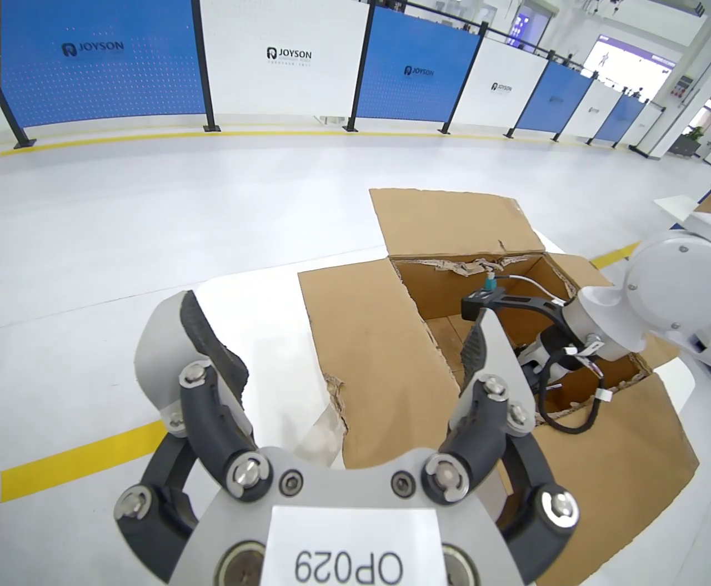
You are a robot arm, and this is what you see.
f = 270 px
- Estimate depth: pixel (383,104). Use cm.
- About 283.0 cm
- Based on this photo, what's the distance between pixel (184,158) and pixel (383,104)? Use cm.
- About 214.4 cm
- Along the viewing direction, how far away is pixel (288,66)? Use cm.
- About 225.2 cm
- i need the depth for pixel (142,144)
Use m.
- About 2.011 m
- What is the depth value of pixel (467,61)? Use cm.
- About 277.6 cm
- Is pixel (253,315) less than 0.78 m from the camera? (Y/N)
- Y
